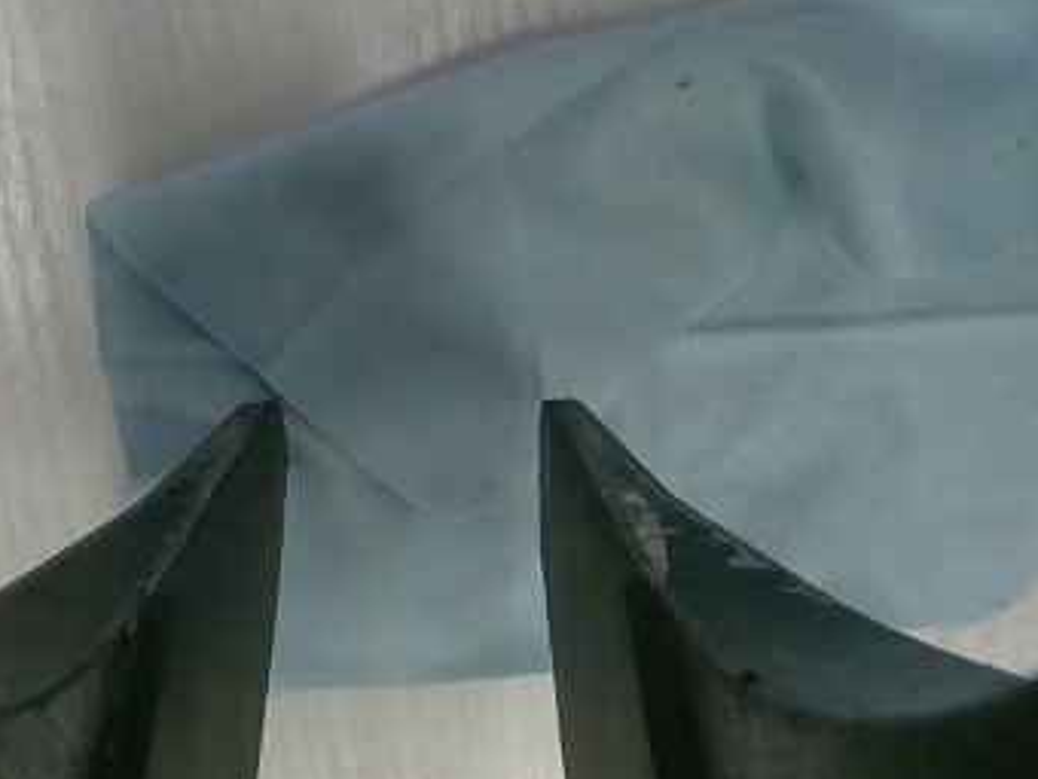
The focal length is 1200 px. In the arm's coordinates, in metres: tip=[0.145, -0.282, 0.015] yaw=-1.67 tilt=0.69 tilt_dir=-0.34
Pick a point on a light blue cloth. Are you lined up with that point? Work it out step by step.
Light blue cloth: pixel (783, 224)
Where the gripper would land if it went straight down: (399, 421)
Error right in the picture ≈ 0.051 m
Error up in the picture ≈ 0.023 m
Picture right, in the arm's axes = (cos(yaw), sin(yaw)) = (cos(-1.67), sin(-1.67)) = (-0.099, -0.995)
Picture up, in the arm's axes = (-sin(yaw), cos(yaw)) = (0.995, -0.099)
Move = error right × picture right + error up × picture up = 0.051 × (-0.099, -0.995) + 0.023 × (0.995, -0.099) = (0.018, -0.053) m
Goal = tip + move = (0.145, -0.282) + (0.018, -0.053) = (0.163, -0.335) m
Length of the move = √(0.018² + (-0.053)²) = 0.056 m
Lined up (within 0.02 m)? 0.056 ≥ 0.02, so no
